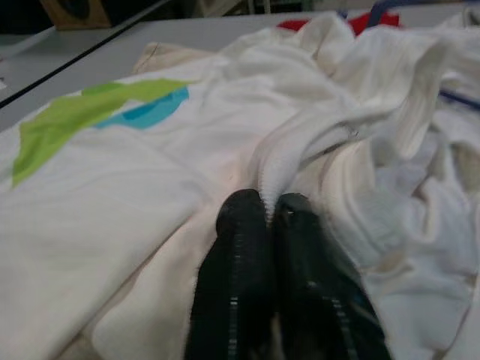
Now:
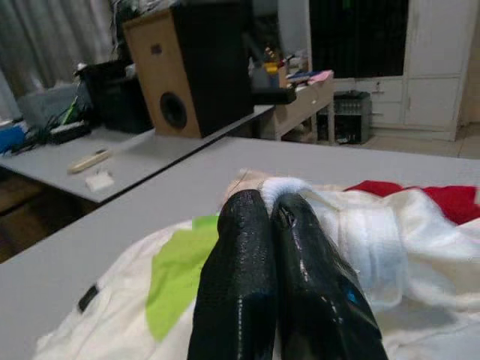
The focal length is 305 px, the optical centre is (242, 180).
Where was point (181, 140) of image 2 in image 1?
[88, 32]
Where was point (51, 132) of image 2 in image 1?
out of view
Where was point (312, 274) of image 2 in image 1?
on the gripper
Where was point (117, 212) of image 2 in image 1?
[13, 115]
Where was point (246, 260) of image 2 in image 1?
on the gripper
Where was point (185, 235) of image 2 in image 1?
[69, 100]
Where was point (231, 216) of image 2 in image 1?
on the gripper
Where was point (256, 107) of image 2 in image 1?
out of view
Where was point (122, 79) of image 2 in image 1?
out of view
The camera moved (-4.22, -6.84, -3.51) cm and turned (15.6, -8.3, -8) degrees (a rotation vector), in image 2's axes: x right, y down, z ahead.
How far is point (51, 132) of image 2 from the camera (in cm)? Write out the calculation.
Match in image 1: out of view, so can't triangulate
Depth by eye ≈ 107.3 cm
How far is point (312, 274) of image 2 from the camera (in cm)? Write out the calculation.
Match in image 1: it moves with the camera, so can't triangulate
Depth by eye ≈ 6.1 cm
